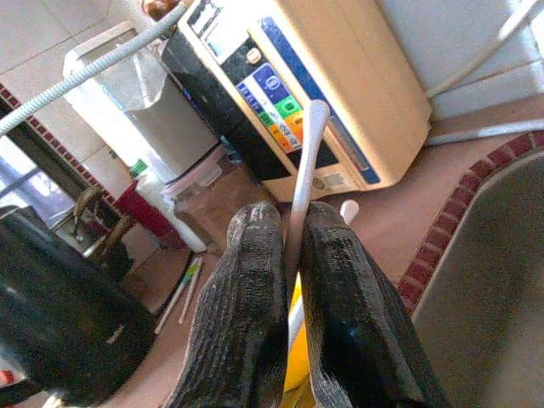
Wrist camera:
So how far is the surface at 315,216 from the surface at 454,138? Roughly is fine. 36 centimetres
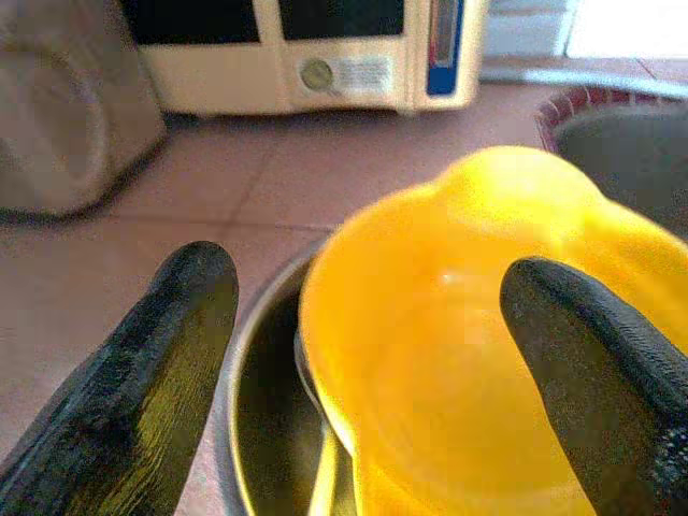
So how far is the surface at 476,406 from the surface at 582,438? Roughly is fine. 8 centimetres
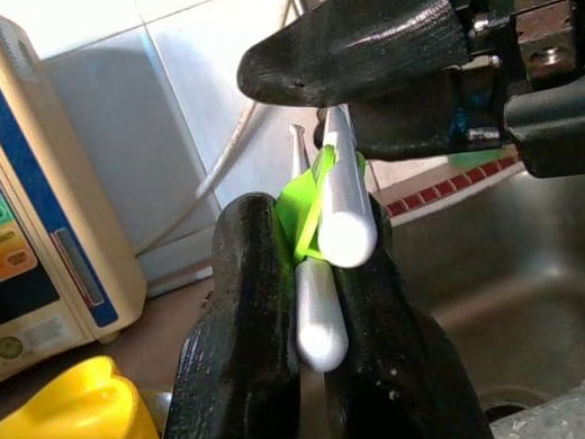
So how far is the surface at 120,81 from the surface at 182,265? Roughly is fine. 22 centimetres
